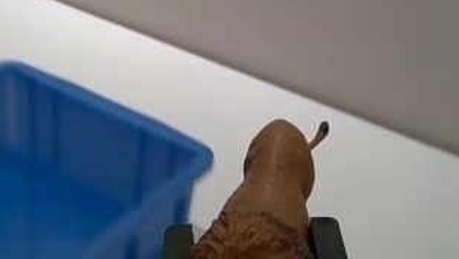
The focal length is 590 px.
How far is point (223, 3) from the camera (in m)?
0.604
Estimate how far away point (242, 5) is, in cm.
59.4
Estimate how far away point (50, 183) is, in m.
0.413
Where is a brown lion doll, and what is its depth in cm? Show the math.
Pixel: (256, 256)
Edge pixels: (203, 236), (309, 243)
Size in pixels = √((309 − 203)² + (243 − 236)²) = 106 px
Real size ≈ 2.8 cm
Depth = focal length × real size / size in pixels = 590 × 2.8 / 106 = 15.6 cm
